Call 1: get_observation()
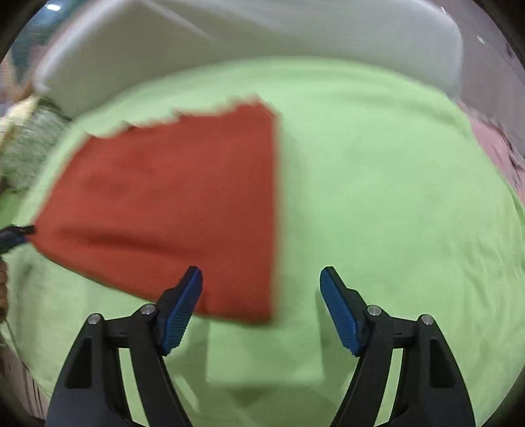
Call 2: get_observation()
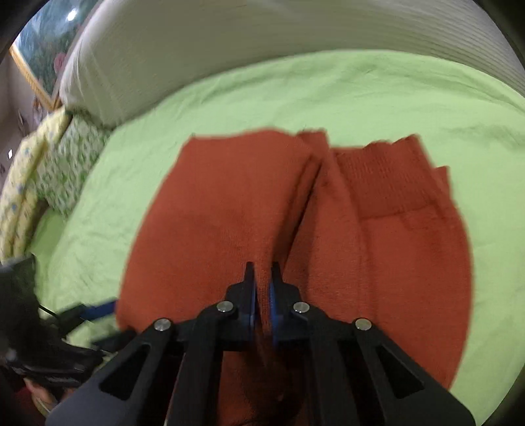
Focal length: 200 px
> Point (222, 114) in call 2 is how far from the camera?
235 millimetres.
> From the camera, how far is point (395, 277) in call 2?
98 millimetres.
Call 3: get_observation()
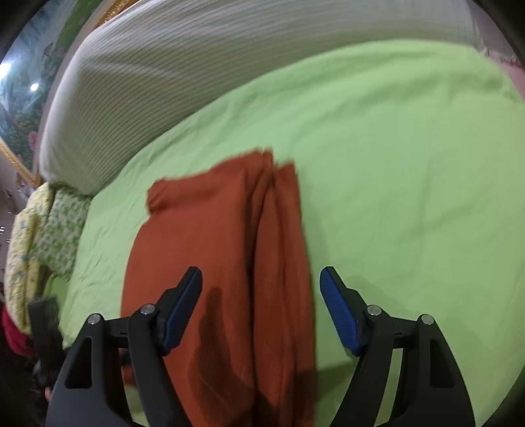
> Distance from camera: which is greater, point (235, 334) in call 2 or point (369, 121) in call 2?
Point (369, 121) in call 2.
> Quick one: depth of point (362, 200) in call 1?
176 millimetres.
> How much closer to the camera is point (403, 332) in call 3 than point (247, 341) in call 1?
60 millimetres.
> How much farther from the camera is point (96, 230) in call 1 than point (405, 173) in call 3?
22 millimetres.
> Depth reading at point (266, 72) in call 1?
300 millimetres.
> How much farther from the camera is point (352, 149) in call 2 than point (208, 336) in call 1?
20 millimetres.
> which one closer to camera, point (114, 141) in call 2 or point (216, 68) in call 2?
Point (216, 68) in call 2.
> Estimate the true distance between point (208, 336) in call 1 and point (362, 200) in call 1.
177 millimetres.
